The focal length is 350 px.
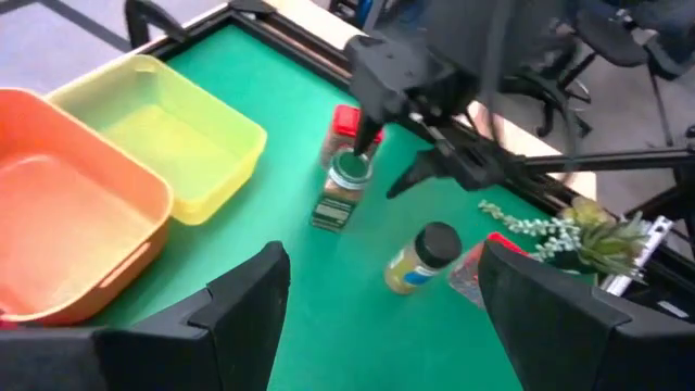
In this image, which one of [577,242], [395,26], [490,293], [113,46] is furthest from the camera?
[395,26]

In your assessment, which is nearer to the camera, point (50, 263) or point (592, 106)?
point (50, 263)

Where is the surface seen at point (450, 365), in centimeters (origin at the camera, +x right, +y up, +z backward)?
(11.2, -18.7, -39.3)

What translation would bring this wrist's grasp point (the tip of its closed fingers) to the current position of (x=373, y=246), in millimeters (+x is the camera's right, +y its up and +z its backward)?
(18, -40, -334)

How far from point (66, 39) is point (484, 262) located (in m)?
1.94

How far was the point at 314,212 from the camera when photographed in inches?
16.05

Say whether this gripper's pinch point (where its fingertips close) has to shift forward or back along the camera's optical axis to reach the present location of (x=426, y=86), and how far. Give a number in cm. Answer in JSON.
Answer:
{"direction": "forward", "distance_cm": 12.7}

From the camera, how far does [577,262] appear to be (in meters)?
0.47

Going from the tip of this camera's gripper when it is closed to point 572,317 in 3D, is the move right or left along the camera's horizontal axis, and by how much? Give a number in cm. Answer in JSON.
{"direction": "right", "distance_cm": 3.2}

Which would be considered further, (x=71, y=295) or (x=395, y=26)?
(x=395, y=26)

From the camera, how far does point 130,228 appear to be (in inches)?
14.06

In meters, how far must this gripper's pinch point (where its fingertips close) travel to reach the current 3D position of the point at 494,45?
0.14

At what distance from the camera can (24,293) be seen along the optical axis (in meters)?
0.30

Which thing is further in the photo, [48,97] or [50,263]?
[48,97]

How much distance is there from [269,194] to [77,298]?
0.733 ft

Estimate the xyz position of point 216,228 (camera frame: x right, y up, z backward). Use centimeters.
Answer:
(-15.0, -3.3, -39.2)

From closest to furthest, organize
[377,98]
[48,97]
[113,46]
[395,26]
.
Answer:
1. [377,98]
2. [48,97]
3. [113,46]
4. [395,26]

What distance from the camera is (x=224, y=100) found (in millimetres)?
493

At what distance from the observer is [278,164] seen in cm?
46.5

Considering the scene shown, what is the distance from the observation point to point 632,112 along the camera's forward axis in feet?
9.19

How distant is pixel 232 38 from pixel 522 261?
0.60 meters

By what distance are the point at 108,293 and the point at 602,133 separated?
2.99 m

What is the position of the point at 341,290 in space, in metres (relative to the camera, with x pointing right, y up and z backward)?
(-0.011, -0.104, -0.400)

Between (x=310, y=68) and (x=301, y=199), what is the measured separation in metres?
0.26

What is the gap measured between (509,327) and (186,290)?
0.34m

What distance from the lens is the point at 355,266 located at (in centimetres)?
42.1

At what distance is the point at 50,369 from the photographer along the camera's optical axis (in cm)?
3.6
